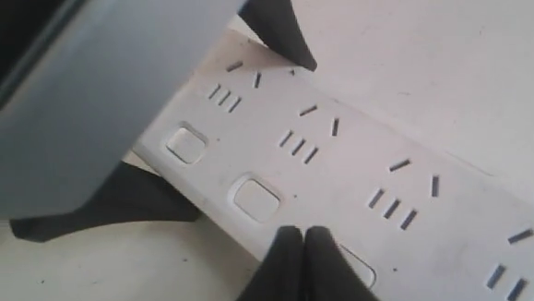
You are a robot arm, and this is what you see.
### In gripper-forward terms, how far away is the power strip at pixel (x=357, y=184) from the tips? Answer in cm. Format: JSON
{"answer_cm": 3.5}

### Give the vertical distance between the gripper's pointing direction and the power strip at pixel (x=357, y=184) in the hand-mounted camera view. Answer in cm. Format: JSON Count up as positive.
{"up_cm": 1.1}

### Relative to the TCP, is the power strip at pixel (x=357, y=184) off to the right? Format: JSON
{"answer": true}

